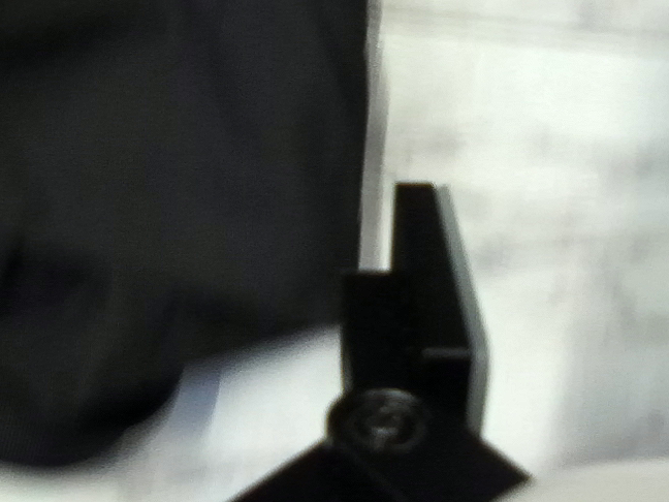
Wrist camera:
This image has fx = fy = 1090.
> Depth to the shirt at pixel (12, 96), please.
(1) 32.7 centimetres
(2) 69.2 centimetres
1
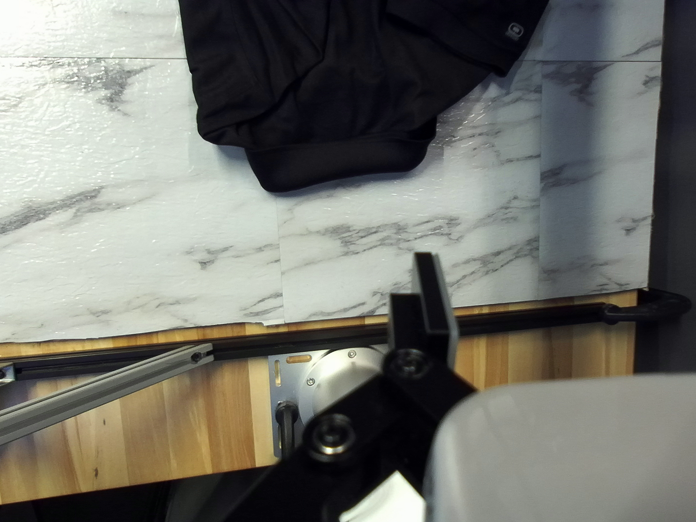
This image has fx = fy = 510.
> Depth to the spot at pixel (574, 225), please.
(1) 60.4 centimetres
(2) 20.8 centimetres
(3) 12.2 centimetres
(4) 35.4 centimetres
1
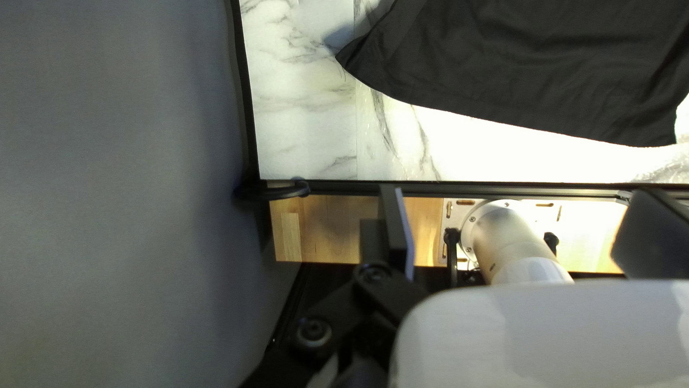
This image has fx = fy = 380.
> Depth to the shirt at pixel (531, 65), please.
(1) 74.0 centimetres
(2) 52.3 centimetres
2
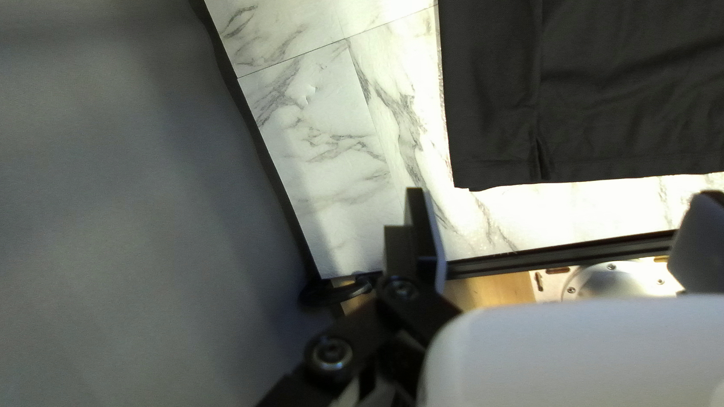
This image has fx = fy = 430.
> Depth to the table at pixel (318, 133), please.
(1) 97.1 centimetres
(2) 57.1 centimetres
2
